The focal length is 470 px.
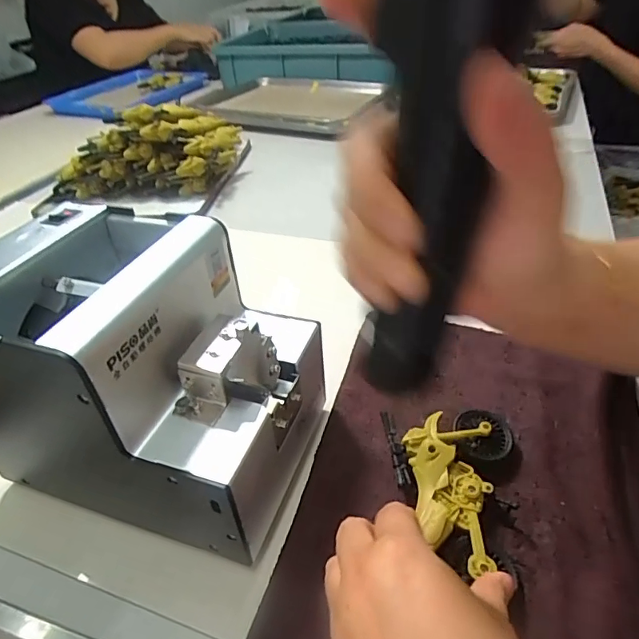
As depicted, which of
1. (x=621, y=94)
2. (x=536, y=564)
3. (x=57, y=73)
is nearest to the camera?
(x=536, y=564)

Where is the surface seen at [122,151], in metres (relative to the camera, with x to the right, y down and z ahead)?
(-0.264, -0.225, 0.631)

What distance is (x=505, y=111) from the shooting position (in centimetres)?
11.5

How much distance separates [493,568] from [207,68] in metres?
1.449

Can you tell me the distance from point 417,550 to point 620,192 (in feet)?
3.563

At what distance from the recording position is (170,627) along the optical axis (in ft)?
0.787

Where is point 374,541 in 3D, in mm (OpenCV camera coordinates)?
(24, 95, 202)

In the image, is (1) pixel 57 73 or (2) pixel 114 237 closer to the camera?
(2) pixel 114 237

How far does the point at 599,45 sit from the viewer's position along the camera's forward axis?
1065 millimetres

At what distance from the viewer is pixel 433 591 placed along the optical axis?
177mm

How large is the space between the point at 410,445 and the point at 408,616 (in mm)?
122

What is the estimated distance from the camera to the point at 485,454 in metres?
0.289

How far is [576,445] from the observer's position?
0.304 metres

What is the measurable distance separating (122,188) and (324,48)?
61.7 centimetres

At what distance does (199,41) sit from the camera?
1.547 meters

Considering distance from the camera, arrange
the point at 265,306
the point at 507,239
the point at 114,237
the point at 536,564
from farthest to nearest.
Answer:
the point at 265,306 > the point at 114,237 > the point at 536,564 > the point at 507,239

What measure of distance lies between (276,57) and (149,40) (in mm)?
609

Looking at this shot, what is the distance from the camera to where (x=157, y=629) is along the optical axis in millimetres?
239

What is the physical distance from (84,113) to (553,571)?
1225mm

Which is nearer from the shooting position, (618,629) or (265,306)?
(618,629)

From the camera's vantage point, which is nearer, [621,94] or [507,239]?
[507,239]

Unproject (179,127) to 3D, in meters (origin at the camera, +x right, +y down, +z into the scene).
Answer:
(-0.192, -0.264, 0.648)

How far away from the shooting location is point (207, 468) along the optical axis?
21.9 centimetres
